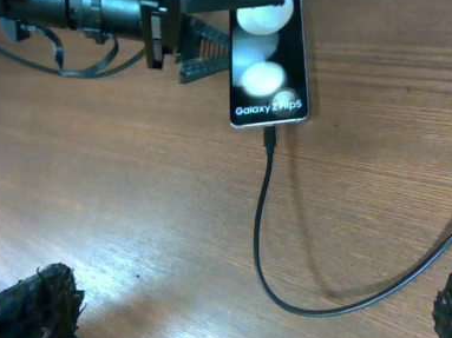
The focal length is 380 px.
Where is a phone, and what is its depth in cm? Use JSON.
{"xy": [269, 99], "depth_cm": 33.9}
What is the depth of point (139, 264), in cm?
39.0
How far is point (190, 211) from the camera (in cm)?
37.4
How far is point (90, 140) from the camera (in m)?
0.48
